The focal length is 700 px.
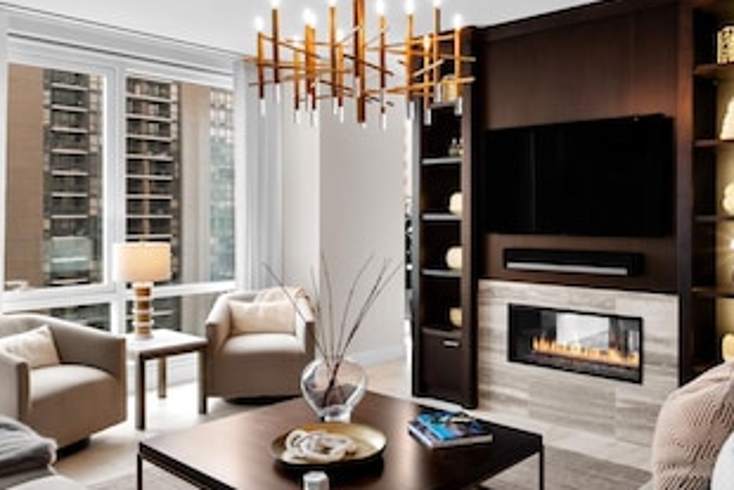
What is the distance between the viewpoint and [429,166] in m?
5.21

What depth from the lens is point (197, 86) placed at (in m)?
5.64

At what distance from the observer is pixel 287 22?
180 inches

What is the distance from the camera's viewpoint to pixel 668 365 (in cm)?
395

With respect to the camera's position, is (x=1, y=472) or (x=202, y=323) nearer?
(x=1, y=472)

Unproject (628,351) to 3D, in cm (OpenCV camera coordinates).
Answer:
(158, 64, 417)

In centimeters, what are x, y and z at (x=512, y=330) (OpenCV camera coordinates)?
(98, 57, 468)

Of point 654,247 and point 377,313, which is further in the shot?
point 377,313

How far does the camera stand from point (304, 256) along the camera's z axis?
595cm

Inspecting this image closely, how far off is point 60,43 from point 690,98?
404 cm

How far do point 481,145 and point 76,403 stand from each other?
9.87ft

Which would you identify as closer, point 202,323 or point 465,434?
point 465,434

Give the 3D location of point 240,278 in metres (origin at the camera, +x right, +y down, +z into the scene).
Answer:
(-1.03, 0.27, 5.71)

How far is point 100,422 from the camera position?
3.95 m

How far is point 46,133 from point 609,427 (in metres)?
4.18

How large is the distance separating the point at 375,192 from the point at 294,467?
3952 mm

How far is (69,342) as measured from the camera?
4.15 m

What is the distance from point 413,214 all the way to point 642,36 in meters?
1.97

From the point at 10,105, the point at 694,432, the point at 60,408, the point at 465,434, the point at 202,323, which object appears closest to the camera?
the point at 694,432

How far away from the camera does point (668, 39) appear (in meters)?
3.96

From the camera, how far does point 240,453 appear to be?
8.97ft

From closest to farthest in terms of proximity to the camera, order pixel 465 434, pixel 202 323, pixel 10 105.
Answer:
pixel 465 434 → pixel 10 105 → pixel 202 323

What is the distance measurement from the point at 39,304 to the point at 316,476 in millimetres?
3224
